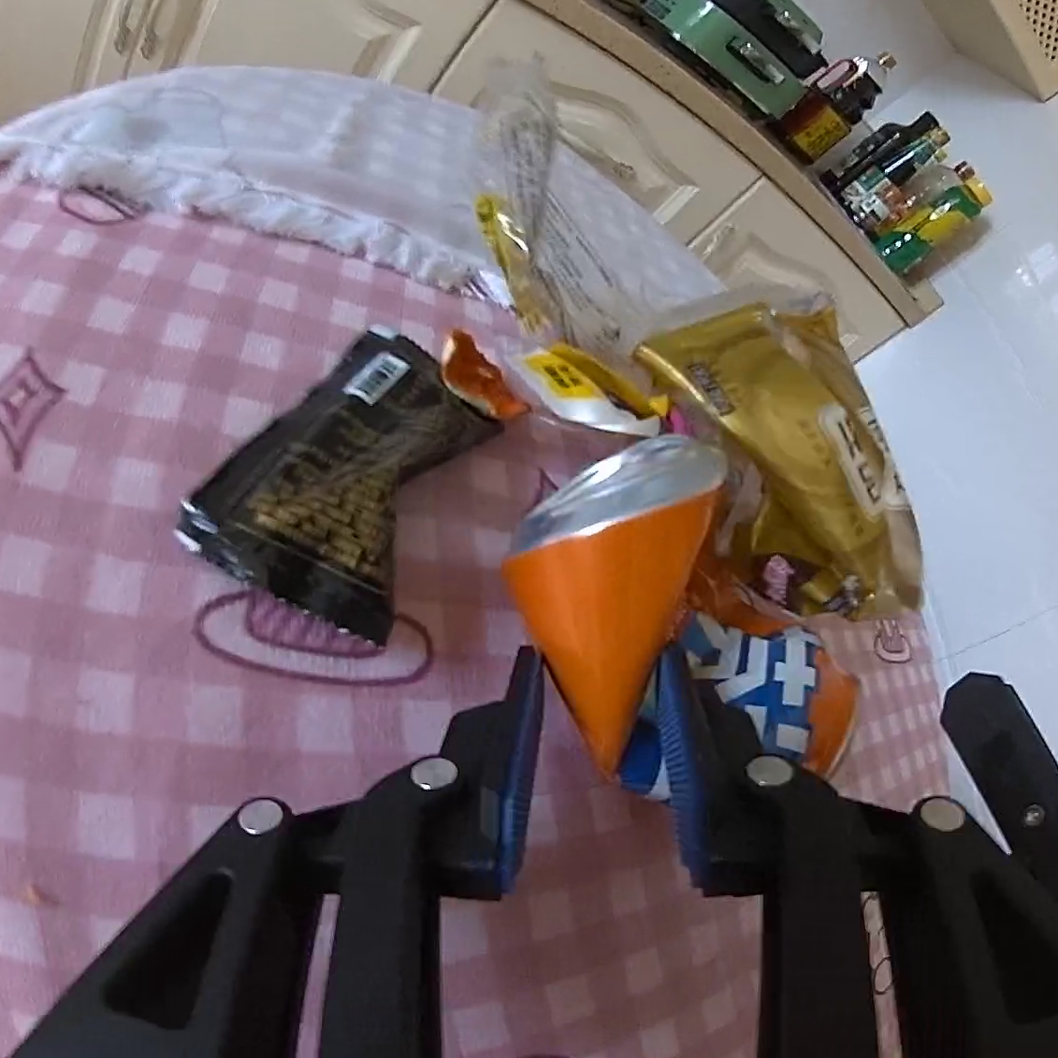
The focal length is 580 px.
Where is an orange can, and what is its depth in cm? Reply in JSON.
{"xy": [620, 586], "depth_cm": 10.5}
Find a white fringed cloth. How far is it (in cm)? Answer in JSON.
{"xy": [246, 146], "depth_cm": 15.6}
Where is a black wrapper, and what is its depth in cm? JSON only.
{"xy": [330, 483], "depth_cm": 11.7}
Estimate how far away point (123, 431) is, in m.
0.10
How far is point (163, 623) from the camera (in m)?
0.09
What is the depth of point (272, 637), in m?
0.10
